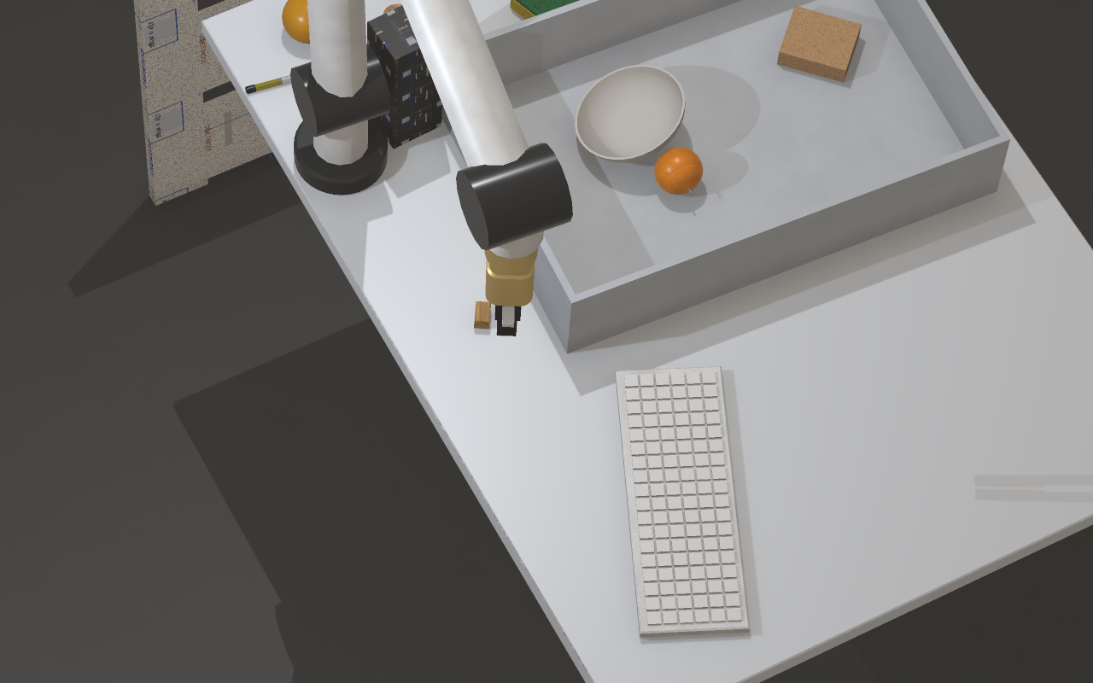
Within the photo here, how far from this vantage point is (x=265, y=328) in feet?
18.665

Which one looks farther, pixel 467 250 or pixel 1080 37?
pixel 1080 37

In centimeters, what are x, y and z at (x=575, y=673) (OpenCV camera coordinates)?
(3.9, 45.4, 543.2)

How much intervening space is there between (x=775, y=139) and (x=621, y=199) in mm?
219

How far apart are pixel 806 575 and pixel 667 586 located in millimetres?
171

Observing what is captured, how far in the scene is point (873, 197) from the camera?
16.041 ft

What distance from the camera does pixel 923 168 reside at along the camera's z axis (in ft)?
16.055

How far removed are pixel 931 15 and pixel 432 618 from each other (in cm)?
111.6

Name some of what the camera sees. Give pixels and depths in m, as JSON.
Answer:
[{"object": "box", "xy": [819, 43], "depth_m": 5.089}]

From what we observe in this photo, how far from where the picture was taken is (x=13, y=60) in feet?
19.375

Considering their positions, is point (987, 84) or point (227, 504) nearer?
point (227, 504)

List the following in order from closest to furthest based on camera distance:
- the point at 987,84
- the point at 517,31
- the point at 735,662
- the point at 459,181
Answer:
the point at 459,181 < the point at 735,662 < the point at 517,31 < the point at 987,84

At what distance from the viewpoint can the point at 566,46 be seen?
5.059 m

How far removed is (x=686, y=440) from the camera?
15.769ft

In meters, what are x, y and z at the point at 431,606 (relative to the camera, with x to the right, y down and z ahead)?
(-0.158, 0.365, 5.474)

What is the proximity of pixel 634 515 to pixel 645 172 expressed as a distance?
0.496 meters

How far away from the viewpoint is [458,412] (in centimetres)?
482.8

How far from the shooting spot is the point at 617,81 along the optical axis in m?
5.048
